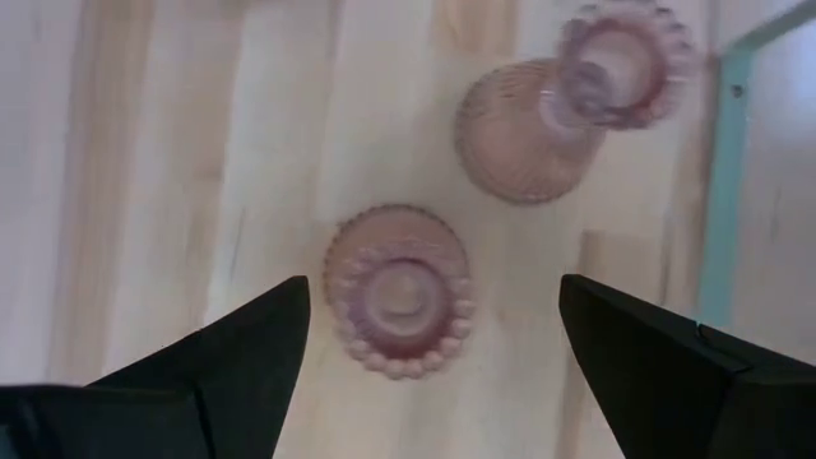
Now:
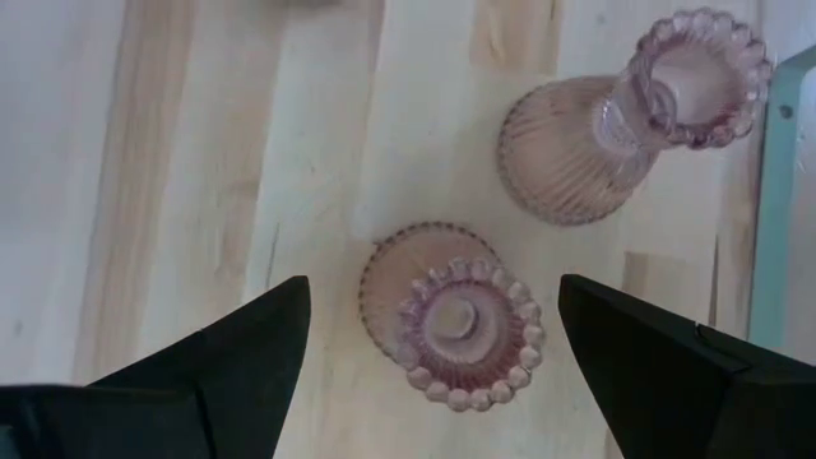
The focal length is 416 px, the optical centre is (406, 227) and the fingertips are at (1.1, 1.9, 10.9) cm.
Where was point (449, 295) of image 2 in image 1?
[390, 273]
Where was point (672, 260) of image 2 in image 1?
[627, 238]
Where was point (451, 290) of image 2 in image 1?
[391, 267]
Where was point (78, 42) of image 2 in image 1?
[37, 37]
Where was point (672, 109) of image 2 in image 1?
[607, 91]
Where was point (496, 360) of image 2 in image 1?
[431, 331]
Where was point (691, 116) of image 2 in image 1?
[626, 98]
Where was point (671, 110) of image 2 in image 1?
[606, 93]
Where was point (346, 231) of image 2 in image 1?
[309, 214]
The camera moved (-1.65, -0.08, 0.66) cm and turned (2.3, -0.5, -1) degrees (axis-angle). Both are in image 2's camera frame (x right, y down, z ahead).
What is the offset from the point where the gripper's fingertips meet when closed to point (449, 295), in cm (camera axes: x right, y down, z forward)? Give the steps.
Match in image 1: (390, 273)
Lens distortion: small
Without the rotation = (390, 273) rotated by (-2.3, 0.5, 1) degrees = (393, 290)
Disparity in x = 393 - 449 = -56 px
Pixels from centre = 393 - 406 = -13 px
Depth = (focal length × move right - pixels from centre × move ahead) / disparity = (416 × (-1.65) - (-13) × 0.66) / (-56) = (-686.4 - (-8.58)) / (-56) = -677.82 / (-56) = 12.1 cm
Right of the camera = (x - centre x) × depth / focal length = (449 - 406) × 12.1 / 416 = 1.3 cm
Down from the camera = (y - centre y) × depth / focal length = (295 - 227) × 12.1 / 416 = 2.0 cm
From the fingertips = (right, down, depth) - fingertips = (1.3, 2.0, 12.1) - (1.1, 1.9, 10.9) = (0.2, 0.1, 1.2) cm
Between the fingers? maybe
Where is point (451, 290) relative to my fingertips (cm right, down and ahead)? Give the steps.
Match in image 1: (391, 267)
Lens distortion: small
Without the rotation = (391, 267) rotated by (-2.3, 0.5, 1) degrees = (394, 284)
Disparity in x = 394 - 451 = -57 px
Pixels from centre = 394 - 406 = -12 px
Depth = (focal length × move right - pixels from centre × move ahead) / disparity = (416 × (-1.65) - (-12) × 0.66) / (-57) = (-686.4 - (-7.92)) / (-57) = -678.48 / (-57) = 11.9 cm
Right of the camera = (x - centre x) × depth / focal length = (451 - 406) × 11.9 / 416 = 1.3 cm
Down from the camera = (y - centre y) × depth / focal length = (290 - 227) × 11.9 / 416 = 1.8 cm
From the fingertips = (right, down, depth) - fingertips = (1.3, 1.8, 11.9) - (1.1, 1.9, 10.9) = (0.2, -0.1, 1.0) cm
Between the fingers? maybe
